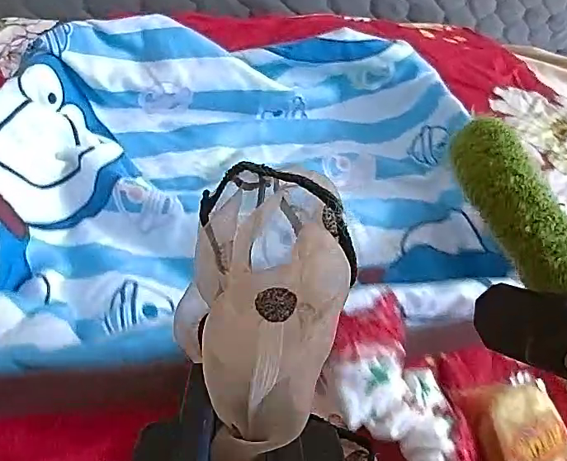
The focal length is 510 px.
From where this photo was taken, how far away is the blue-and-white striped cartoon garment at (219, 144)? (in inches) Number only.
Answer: 13.0
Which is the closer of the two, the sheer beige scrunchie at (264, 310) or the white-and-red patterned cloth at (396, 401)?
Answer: sheer beige scrunchie
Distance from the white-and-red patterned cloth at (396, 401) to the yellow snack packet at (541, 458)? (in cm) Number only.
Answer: 7.7
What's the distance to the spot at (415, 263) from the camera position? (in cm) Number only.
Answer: 28.5
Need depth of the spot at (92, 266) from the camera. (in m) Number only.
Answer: 0.236
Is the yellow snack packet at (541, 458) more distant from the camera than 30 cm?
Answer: Nope
